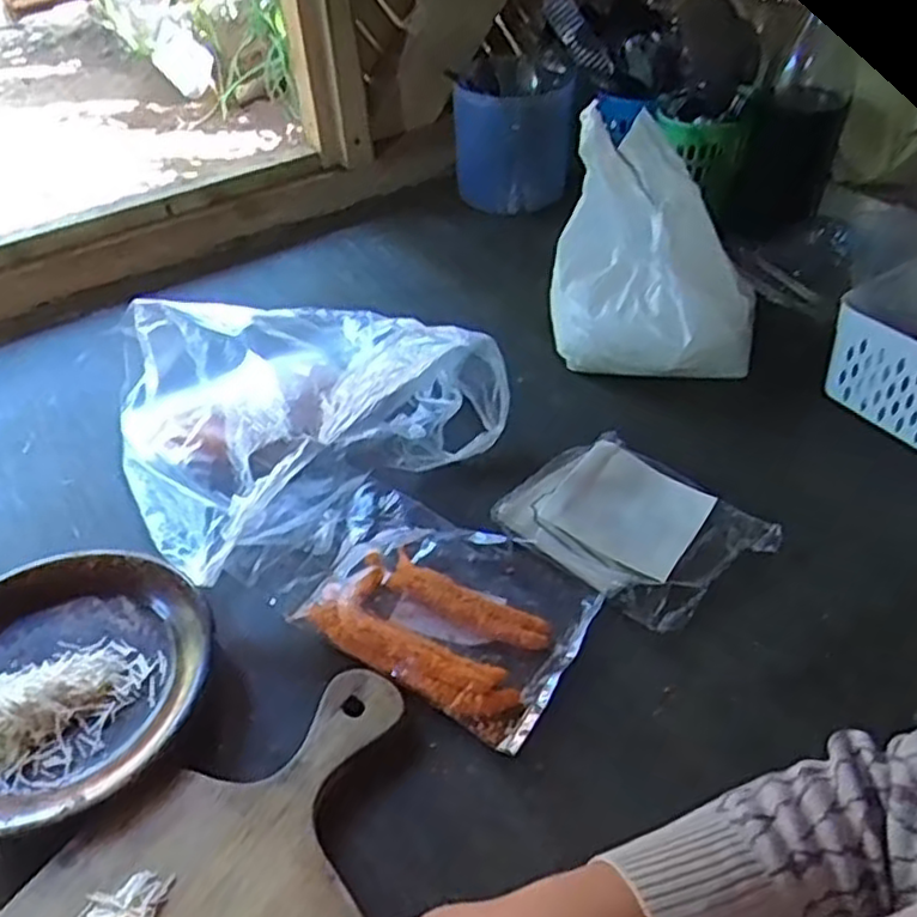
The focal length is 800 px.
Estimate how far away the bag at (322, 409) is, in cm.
64.7
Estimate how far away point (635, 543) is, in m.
0.57
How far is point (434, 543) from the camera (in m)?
0.54
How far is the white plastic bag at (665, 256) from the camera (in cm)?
70.1
